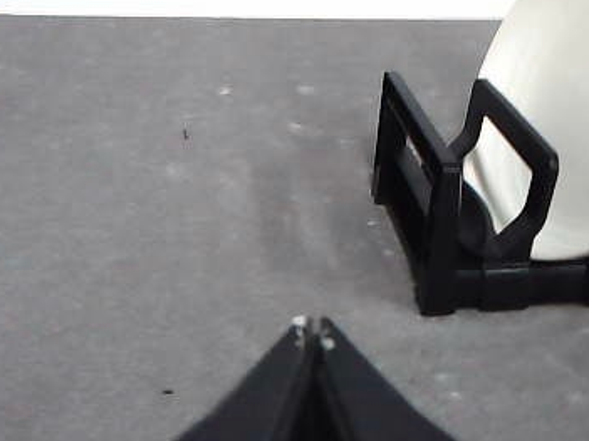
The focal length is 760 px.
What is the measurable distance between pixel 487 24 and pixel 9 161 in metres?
0.505

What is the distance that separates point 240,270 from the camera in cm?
38.2

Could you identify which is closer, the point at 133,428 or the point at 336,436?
the point at 336,436

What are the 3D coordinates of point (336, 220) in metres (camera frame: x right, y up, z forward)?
(0.024, 0.000, 0.429)

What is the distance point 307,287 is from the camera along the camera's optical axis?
374 millimetres

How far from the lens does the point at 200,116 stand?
0.544 metres

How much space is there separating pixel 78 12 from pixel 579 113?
517mm

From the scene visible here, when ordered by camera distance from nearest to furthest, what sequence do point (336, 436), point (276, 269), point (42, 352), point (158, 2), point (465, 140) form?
point (336, 436), point (42, 352), point (276, 269), point (465, 140), point (158, 2)

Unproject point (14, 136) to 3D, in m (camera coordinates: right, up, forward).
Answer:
(-0.182, 0.055, 0.501)

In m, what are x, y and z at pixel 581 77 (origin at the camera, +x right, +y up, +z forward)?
(0.157, 0.078, 0.411)

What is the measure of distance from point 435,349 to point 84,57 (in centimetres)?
42.4

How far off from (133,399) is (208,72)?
1.204 ft

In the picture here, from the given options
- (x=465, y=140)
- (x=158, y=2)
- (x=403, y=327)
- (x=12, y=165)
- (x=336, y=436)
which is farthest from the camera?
(x=158, y=2)

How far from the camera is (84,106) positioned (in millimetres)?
550

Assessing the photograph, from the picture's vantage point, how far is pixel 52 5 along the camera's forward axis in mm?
735

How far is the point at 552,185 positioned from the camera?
34.5 centimetres

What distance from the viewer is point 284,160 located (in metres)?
0.490

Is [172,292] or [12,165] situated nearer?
[172,292]

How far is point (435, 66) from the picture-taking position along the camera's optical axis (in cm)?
65.3

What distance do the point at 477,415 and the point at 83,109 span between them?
0.362 metres

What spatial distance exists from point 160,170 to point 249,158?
2.27 inches

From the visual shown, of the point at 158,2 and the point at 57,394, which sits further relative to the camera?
the point at 158,2

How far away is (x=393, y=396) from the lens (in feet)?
0.330
